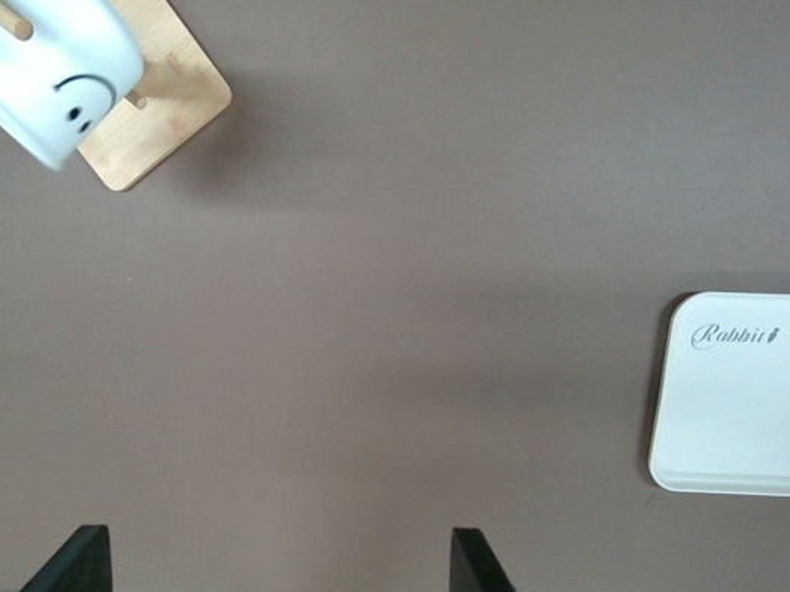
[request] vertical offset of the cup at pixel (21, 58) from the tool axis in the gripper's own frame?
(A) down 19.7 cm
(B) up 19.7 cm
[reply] (B) up 19.7 cm
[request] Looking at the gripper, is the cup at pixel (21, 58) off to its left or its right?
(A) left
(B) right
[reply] (A) left
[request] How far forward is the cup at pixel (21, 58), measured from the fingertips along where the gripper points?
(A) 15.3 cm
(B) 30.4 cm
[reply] (A) 15.3 cm
